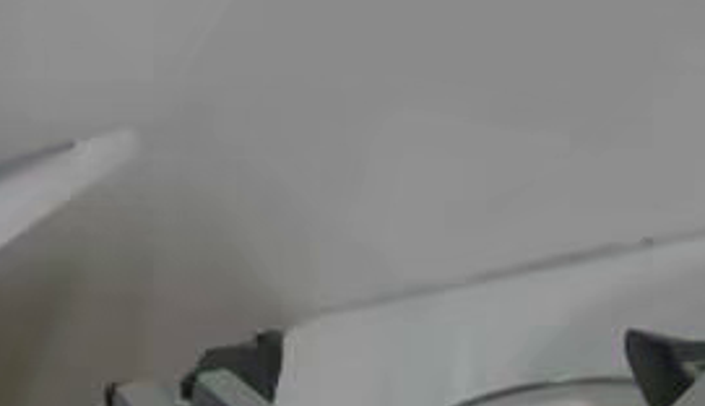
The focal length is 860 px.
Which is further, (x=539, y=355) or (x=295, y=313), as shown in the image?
(x=295, y=313)

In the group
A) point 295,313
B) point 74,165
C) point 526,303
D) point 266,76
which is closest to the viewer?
point 74,165

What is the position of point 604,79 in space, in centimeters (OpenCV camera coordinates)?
(20.6, -10.1, 67.9)

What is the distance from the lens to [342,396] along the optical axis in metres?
0.617

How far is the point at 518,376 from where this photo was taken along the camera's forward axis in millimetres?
574

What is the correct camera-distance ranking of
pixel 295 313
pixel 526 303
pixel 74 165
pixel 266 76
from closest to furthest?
pixel 74 165, pixel 526 303, pixel 266 76, pixel 295 313

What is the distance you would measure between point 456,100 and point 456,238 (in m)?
0.121

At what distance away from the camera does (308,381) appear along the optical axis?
0.656 m

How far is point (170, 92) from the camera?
74.5 centimetres

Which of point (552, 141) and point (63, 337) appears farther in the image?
point (63, 337)

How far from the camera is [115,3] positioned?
28.75 inches

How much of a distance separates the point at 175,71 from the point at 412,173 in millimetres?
220

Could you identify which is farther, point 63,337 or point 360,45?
point 63,337

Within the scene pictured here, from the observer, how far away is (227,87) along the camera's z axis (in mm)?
734

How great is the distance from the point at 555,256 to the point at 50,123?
457 millimetres

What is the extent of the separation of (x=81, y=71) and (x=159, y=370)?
0.286 m

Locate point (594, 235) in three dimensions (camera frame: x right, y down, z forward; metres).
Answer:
(0.206, 0.027, 0.717)

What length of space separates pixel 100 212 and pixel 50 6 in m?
0.185

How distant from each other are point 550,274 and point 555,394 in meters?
0.183

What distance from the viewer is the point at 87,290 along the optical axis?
2.672 feet

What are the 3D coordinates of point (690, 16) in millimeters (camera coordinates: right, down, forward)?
(269, -147, 653)

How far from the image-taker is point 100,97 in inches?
29.78

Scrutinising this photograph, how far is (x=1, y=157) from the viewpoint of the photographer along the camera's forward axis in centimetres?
78.6
